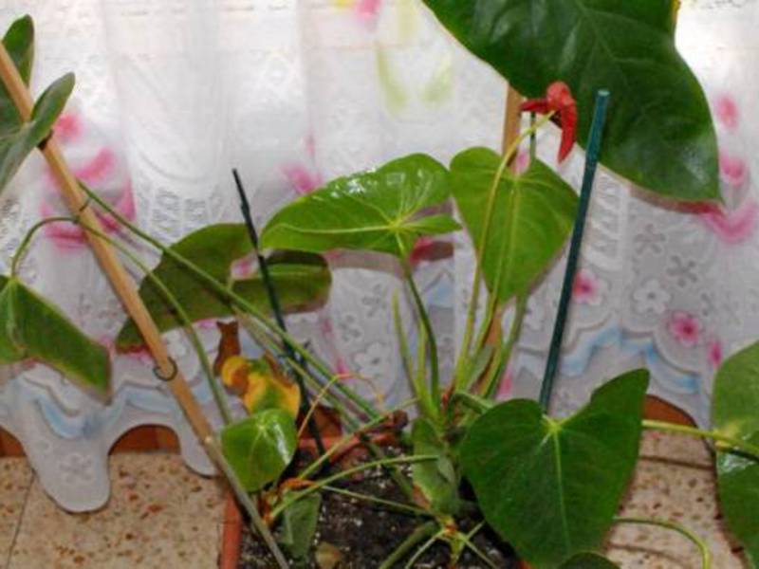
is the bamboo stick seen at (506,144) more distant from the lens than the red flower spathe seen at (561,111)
yep
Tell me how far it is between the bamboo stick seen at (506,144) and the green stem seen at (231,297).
Somewhere around 31 centimetres.
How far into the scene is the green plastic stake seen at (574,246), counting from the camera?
Looks like 179 centimetres.
